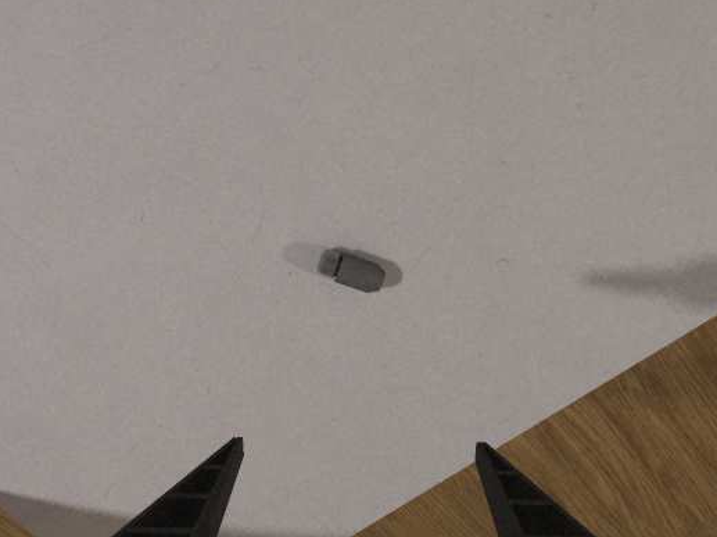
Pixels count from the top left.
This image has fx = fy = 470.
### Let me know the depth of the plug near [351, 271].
Approximately 0.306 m.

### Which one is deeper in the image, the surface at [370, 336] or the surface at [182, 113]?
The surface at [370, 336].

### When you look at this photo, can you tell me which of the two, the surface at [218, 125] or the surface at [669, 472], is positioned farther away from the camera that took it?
The surface at [669, 472].

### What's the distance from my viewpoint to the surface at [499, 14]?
Approximately 0.277 m.

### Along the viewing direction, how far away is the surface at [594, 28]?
Approximately 0.278 m.

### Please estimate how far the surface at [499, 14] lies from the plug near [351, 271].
Approximately 0.175 m.

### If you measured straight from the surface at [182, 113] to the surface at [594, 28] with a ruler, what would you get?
Approximately 0.252 m.

